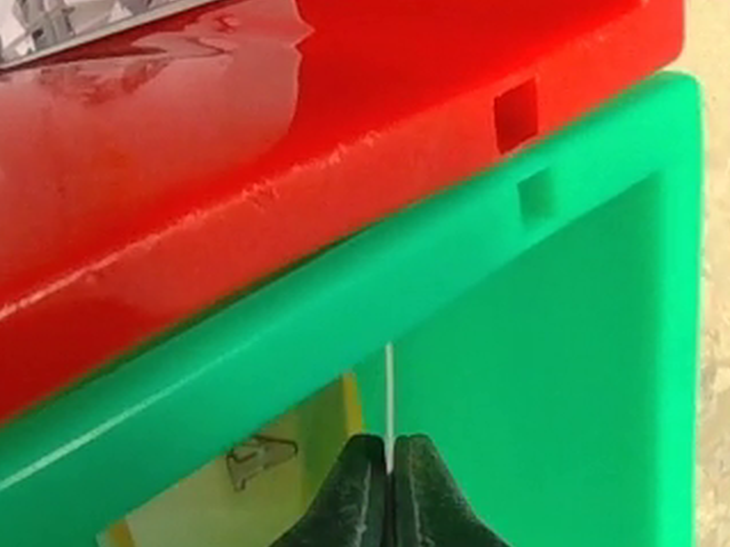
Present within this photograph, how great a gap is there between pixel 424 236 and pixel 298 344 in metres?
0.018

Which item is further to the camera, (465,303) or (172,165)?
(465,303)

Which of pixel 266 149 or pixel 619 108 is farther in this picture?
pixel 619 108

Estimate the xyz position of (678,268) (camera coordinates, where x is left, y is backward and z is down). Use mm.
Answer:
(-44, -137, -1)

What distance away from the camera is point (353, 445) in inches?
5.28

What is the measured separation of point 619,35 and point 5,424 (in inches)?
3.18

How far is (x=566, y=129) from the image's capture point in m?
0.117

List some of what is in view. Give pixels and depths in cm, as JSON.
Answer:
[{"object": "green tray", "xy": [557, 378], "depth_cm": 15.7}]

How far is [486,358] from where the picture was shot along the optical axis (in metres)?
0.166

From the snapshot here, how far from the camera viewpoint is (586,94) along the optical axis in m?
0.116

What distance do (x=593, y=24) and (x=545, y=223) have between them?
0.025 m

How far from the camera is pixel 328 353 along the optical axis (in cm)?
9.6

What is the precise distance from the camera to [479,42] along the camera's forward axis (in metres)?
0.119

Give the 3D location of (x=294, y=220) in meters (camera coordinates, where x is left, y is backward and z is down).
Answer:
(0.006, -0.092, -0.005)

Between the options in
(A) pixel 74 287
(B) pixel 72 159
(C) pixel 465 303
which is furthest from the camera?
(C) pixel 465 303

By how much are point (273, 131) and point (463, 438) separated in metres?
0.096

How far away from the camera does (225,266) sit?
88 millimetres

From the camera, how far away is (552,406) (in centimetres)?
16.0
